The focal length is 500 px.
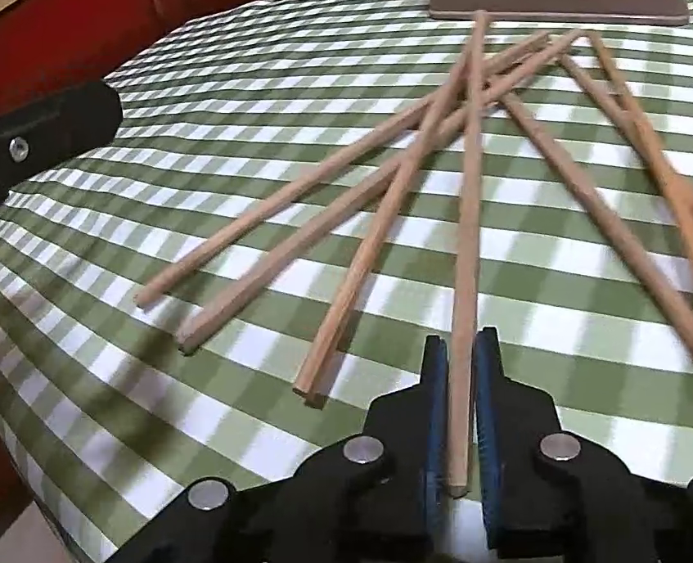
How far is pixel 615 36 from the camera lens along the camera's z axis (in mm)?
234

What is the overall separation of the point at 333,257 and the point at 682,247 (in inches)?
4.53

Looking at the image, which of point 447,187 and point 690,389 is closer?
point 690,389

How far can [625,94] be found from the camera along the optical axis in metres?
0.179

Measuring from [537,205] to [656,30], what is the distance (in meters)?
0.182

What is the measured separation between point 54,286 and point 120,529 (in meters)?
0.146

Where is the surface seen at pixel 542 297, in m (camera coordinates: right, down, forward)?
(0.055, 0.005, 0.134)

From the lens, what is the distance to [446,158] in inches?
7.67

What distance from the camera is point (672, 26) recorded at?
0.230 m

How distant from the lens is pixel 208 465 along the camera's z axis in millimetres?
134

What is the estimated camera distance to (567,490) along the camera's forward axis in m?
0.070

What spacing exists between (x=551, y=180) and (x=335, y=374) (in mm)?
102

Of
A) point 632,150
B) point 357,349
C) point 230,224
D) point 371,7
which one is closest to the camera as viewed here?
point 357,349

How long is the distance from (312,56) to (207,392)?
26.2 cm

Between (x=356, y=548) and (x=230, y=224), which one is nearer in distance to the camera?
(x=356, y=548)

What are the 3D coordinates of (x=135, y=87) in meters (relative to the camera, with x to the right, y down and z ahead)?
(-0.211, -0.175, 0.428)

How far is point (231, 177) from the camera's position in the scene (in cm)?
24.0

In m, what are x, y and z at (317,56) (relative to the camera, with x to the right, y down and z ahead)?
(-0.025, -0.153, 0.324)

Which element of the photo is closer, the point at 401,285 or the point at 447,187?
the point at 401,285

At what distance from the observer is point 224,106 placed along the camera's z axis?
0.308 m

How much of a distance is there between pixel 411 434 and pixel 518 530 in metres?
0.029

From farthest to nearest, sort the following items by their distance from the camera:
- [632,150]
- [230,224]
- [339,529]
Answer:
[230,224], [632,150], [339,529]

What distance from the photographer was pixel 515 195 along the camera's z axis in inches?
6.61
